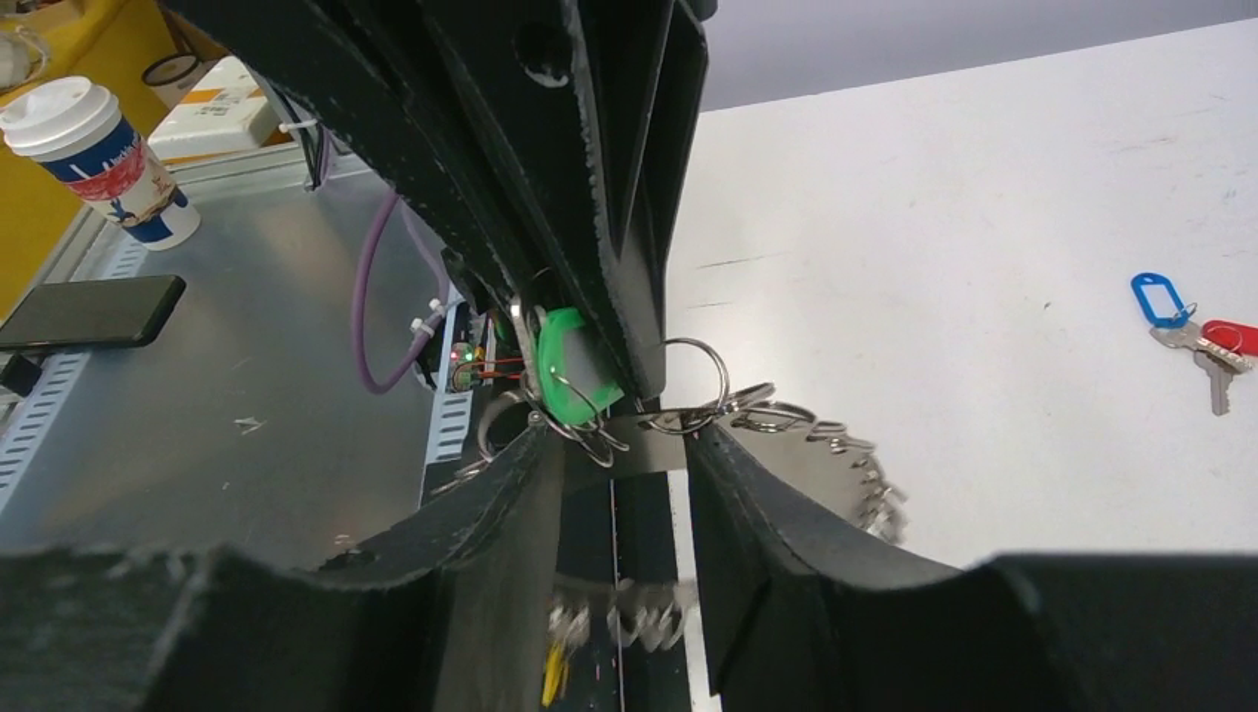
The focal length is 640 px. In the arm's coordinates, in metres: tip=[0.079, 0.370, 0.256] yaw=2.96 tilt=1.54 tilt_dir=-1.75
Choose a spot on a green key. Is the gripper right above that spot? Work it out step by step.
Green key: at (568, 361)
Spot straight below the gripper: (624, 437)
Offset right in the picture ≈ -0.005 m
Offset up in the picture ≈ -0.001 m
Picture right, in the arm's axes = (cos(yaw), sin(yaw)) = (cos(2.96), sin(2.96)) = (-0.984, 0.181)
Picture up, in the arm's axes = (-sin(yaw), cos(yaw)) = (-0.181, -0.984)
Move = offset right × picture right + offset up × picture up = -0.005 × (-0.984, 0.181) + (-0.001) × (-0.181, -0.984) = (0.005, 0.000) m
Target = tip + move = (0.079, 0.370) + (0.005, 0.000) = (0.084, 0.370) m
Distance to move = √(0.005² + 0.000²) = 0.005 m
Lined up (within 0.02 m)? 0.005 < 0.02, so yes
